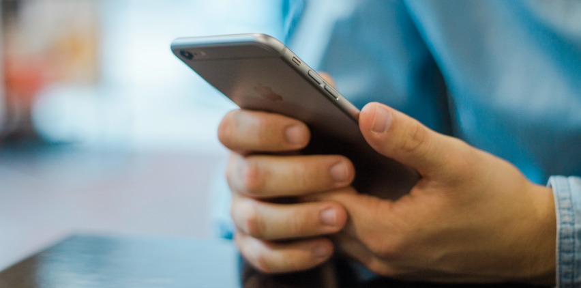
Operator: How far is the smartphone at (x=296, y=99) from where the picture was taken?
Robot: 36.5 cm
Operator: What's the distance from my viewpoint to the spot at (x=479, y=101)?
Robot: 45.8 cm
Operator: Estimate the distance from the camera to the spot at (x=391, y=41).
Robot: 49.6 cm
